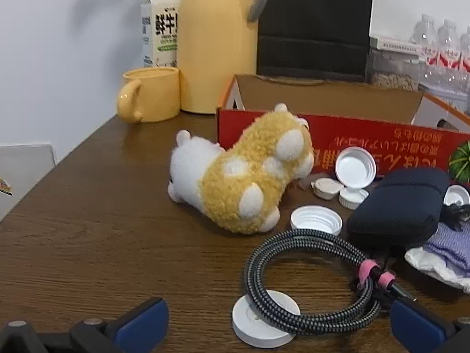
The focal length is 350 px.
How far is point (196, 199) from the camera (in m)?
0.275
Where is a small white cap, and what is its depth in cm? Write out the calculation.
Position in the image: (353, 166)
Endpoints: (334, 167), (376, 167)
Span in pixels = 376 - 334 = 42 px
Physical span ~ 4.3 cm
Depth = focal length * physical span / span in pixels = 350 * 4.3 / 42 = 35.8 cm
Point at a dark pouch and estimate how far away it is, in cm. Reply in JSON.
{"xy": [400, 214], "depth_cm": 25.5}
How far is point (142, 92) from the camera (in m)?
0.490
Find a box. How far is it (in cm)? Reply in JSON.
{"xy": [403, 128], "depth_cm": 34.4}
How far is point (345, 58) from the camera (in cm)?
65.0
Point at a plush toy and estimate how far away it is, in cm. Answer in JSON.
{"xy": [236, 187], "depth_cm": 25.1}
